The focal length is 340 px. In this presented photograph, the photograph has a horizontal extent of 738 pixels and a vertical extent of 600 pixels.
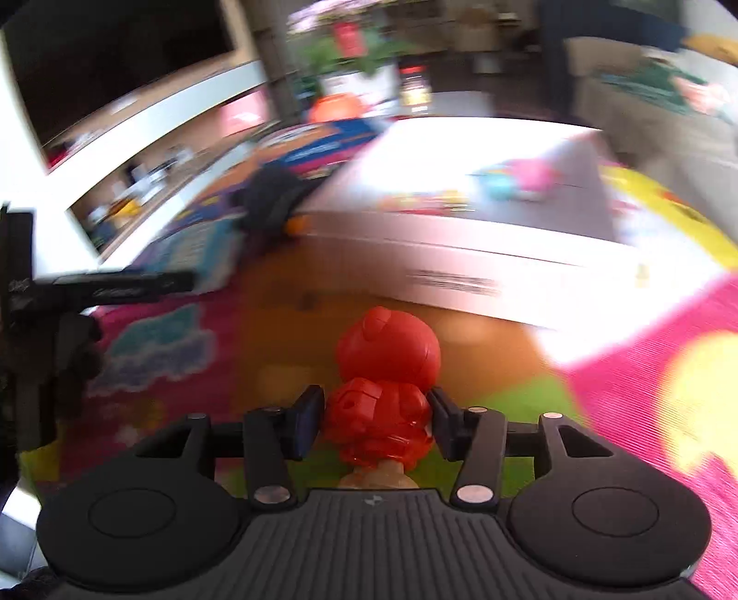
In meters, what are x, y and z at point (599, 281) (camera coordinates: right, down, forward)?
(0.120, -0.016, 0.154)

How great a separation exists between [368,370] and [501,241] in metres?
0.106

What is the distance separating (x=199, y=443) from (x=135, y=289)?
18.4cm

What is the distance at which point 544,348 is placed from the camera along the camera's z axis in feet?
0.618

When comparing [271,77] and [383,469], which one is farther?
[271,77]

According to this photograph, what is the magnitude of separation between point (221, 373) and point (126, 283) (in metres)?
0.096

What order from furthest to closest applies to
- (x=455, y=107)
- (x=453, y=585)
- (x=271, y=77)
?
1. (x=271, y=77)
2. (x=455, y=107)
3. (x=453, y=585)

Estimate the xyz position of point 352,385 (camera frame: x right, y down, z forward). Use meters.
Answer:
(-0.007, 0.026, 0.122)

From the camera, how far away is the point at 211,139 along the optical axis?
6.716 ft

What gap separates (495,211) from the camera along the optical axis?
0.917ft

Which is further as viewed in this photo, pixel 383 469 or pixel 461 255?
pixel 461 255

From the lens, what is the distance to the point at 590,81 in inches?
42.25

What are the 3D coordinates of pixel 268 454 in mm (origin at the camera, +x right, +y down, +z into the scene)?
(-23, 32, 70)

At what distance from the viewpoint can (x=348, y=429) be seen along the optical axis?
0.369 feet

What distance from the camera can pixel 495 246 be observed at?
181 mm

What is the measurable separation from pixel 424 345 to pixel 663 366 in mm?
162

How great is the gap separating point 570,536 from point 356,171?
0.268 metres

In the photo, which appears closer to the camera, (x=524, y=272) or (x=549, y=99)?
(x=524, y=272)

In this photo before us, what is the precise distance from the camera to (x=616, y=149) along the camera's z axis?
88.2 cm

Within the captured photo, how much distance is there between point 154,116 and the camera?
140.2 cm

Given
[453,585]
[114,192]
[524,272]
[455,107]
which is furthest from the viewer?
[114,192]

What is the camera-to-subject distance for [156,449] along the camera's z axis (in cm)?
6.9

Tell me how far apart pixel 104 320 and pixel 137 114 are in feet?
5.727
